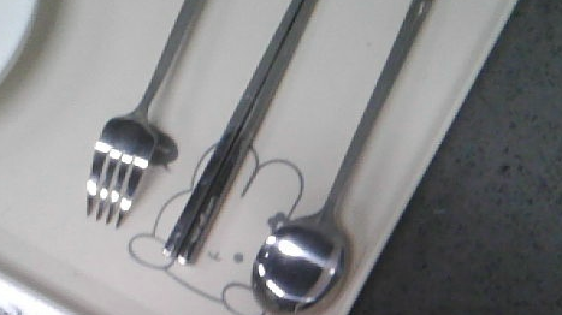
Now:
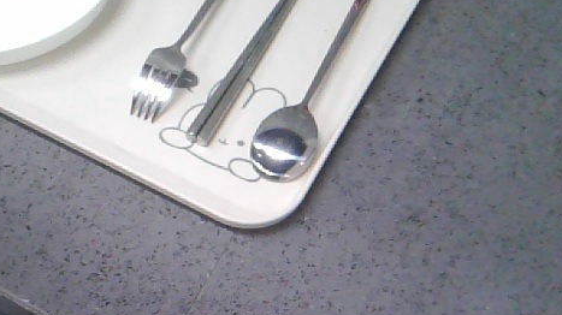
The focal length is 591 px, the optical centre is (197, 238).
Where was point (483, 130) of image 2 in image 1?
out of view
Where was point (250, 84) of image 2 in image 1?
[253, 155]
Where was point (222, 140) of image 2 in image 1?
[213, 253]
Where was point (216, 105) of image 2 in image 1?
[204, 198]
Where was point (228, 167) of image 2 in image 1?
[221, 298]
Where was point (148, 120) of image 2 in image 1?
[112, 225]
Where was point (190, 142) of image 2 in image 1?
[170, 259]
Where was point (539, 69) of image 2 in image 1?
out of view
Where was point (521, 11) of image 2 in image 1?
out of view
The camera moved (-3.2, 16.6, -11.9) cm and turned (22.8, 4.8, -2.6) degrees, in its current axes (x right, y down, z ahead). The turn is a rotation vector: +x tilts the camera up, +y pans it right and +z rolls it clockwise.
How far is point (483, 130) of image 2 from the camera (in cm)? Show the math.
In image 1: out of view, so can't triangulate
Depth by eye ≈ 36.4 cm
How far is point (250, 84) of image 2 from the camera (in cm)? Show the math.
In image 1: (253, 155)
Lens distortion: small
Corrected for the turn = (253, 155) rotated by (-22.8, -4.8, 2.6) degrees = (202, 396)
Disparity in y = 396 − 84 = 312 px
Pixels from centre = 396 − 238 = 158 px
Depth = (focal length × move down − pixels from centre × move ahead) / disparity = (591 × 16.6 − 158 × (-11.9)) / 312 = (9810.6 − (-1880.2)) / 312 = 11690.8 / 312 = 37.5 cm
